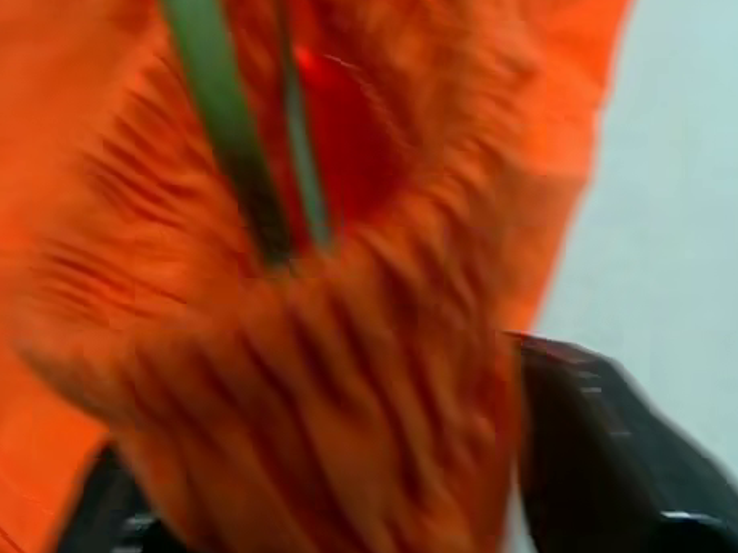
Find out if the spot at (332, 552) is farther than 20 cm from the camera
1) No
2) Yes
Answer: 1
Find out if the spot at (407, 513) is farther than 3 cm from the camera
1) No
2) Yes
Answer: 2
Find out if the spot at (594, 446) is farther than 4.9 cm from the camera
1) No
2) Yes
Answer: 2
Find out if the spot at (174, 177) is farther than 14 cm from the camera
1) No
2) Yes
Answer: 1
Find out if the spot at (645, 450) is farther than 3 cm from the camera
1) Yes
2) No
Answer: 1
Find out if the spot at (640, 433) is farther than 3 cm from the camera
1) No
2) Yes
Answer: 2
